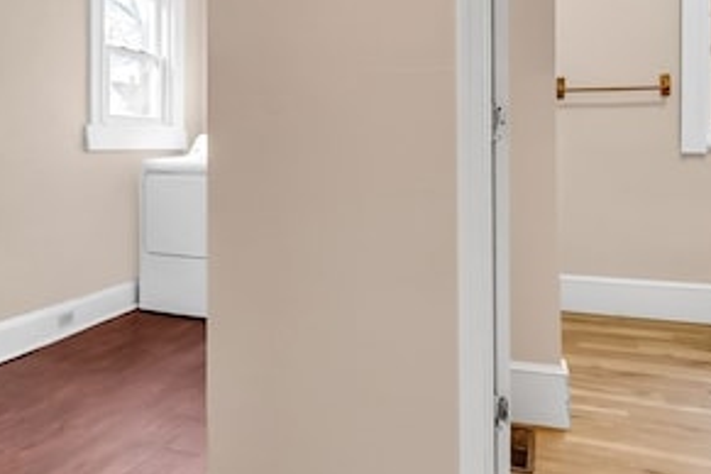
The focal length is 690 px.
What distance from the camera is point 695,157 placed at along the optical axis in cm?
358

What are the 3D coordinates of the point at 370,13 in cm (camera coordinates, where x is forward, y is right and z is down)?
(144, 3, -49)

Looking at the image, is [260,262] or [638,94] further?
[638,94]

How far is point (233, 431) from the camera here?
167cm

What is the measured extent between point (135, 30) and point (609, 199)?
278 centimetres

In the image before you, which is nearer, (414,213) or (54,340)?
(414,213)

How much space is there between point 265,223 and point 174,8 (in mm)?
2887

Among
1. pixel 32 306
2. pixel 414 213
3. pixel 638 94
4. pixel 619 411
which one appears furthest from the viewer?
pixel 638 94

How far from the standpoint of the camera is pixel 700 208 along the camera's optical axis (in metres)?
3.60

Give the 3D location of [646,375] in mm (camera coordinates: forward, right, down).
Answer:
(2873, 1115, 513)

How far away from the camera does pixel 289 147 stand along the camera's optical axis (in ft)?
5.05

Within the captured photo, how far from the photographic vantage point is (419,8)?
1.41 meters

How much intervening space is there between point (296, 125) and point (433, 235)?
1.27 ft

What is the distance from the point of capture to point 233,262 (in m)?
1.61

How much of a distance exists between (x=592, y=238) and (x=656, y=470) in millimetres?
1842

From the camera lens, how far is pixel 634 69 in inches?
141

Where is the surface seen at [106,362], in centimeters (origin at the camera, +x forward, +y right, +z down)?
(287, -105, 51)

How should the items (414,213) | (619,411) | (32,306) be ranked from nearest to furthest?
(414,213) → (619,411) → (32,306)

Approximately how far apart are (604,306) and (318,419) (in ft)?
8.44

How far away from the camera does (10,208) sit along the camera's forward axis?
2867mm

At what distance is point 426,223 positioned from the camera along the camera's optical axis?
147 centimetres

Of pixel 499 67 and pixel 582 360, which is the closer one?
pixel 499 67

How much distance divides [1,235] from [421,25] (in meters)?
2.21
